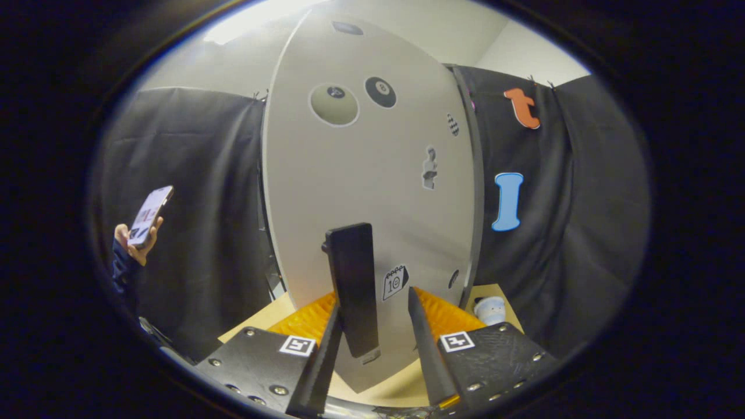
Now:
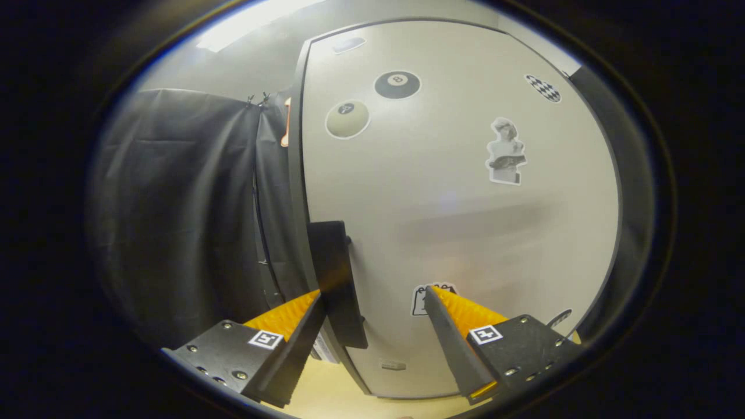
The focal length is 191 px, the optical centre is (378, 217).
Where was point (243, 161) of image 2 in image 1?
[250, 148]
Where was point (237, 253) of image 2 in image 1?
[244, 225]
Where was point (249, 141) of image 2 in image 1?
[255, 132]
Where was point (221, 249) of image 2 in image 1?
[230, 222]
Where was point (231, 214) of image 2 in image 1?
[240, 192]
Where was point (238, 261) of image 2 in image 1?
[245, 231]
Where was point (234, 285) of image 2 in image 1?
[240, 252]
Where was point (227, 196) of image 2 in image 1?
[236, 177]
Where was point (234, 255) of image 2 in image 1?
[242, 227]
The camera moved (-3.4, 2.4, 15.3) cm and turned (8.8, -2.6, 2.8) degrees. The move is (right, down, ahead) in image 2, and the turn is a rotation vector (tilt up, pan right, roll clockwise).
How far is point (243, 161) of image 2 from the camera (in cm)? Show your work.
In image 1: (250, 148)
Lens distortion: too large to triangulate
Estimated depth ≈ 59.5 cm
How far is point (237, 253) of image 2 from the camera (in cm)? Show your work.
In image 1: (244, 225)
Lens distortion: too large to triangulate
Estimated depth ≈ 56.7 cm
